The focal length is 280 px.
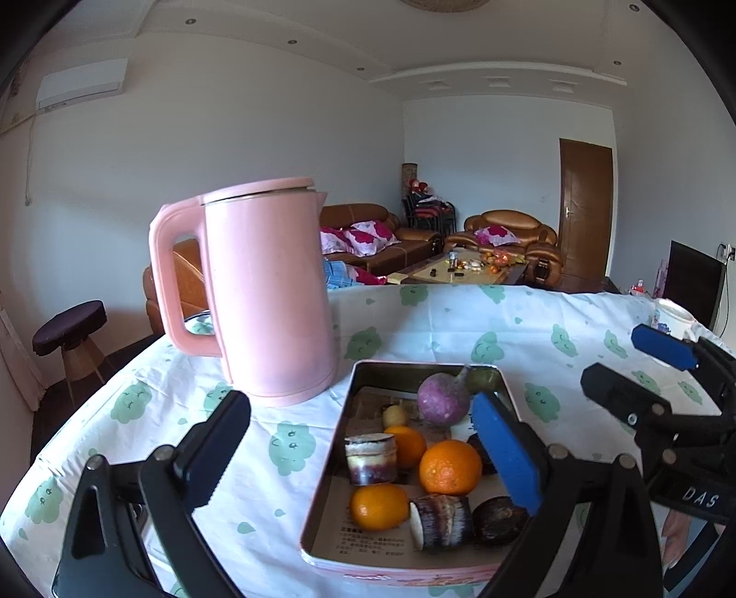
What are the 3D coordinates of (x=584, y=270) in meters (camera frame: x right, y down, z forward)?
(3.384, -0.661, 3.199)

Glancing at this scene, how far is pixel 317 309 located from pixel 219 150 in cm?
251.0

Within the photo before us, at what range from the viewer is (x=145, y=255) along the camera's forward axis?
169.3cm

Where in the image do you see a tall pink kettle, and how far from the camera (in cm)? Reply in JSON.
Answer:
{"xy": [267, 294], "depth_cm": 25.3}

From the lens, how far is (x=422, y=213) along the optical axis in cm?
386.5

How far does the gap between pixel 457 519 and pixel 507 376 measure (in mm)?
228

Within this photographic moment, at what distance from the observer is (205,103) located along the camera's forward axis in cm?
167.1

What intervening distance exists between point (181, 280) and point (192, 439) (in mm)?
1339

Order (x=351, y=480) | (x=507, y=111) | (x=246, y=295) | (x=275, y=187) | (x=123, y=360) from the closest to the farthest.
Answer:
(x=351, y=480) → (x=275, y=187) → (x=246, y=295) → (x=123, y=360) → (x=507, y=111)

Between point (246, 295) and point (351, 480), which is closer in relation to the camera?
point (351, 480)

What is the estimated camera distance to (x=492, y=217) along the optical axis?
136.35 inches

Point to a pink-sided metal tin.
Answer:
[321, 514]

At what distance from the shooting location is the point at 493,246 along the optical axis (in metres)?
3.051

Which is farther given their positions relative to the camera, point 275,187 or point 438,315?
point 438,315

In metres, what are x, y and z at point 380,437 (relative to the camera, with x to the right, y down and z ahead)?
(0.014, 0.085, 0.182)

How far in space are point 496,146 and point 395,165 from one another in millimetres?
1654

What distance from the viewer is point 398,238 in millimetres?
3441

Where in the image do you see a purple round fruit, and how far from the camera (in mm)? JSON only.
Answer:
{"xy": [442, 399], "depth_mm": 232}

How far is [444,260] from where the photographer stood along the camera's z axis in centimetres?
215.7

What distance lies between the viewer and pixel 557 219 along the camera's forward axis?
125.90 inches
